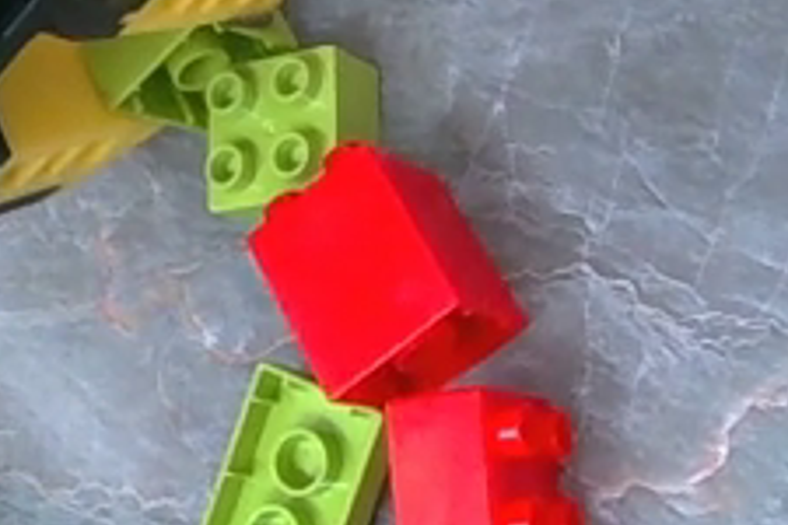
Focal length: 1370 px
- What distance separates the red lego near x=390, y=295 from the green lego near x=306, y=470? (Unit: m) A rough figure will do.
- About 0.05m apart.
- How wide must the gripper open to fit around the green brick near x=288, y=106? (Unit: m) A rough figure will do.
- The green brick near x=288, y=106: about 0.04m.
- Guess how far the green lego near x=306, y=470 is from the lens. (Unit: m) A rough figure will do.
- Maybe 0.28m.
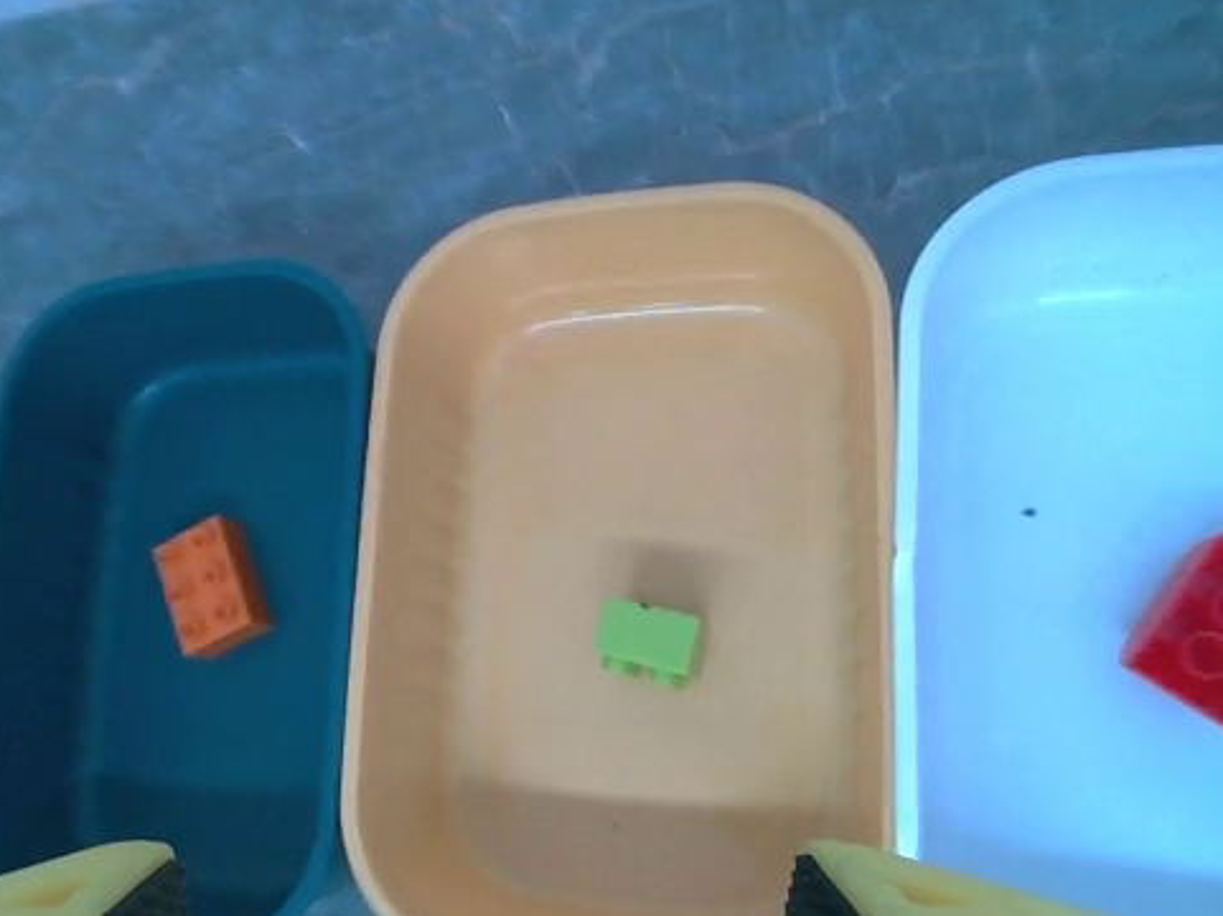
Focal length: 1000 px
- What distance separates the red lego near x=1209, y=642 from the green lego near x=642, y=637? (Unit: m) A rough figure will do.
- About 0.16m apart.
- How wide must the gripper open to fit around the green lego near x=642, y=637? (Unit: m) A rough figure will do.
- The green lego near x=642, y=637: about 0.03m.
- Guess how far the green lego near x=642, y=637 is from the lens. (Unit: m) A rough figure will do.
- Maybe 0.32m.
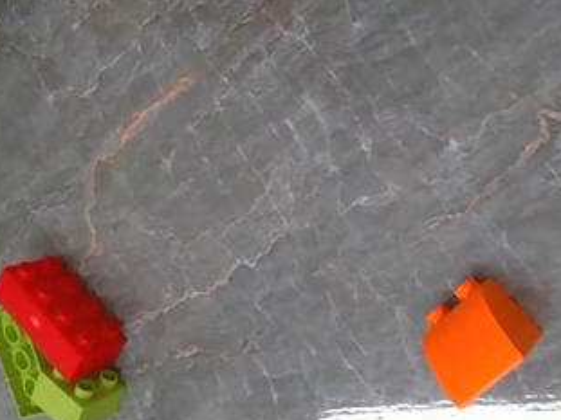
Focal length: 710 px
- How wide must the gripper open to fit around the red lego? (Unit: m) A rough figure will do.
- The red lego: about 0.03m.
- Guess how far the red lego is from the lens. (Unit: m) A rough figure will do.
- Maybe 0.34m.
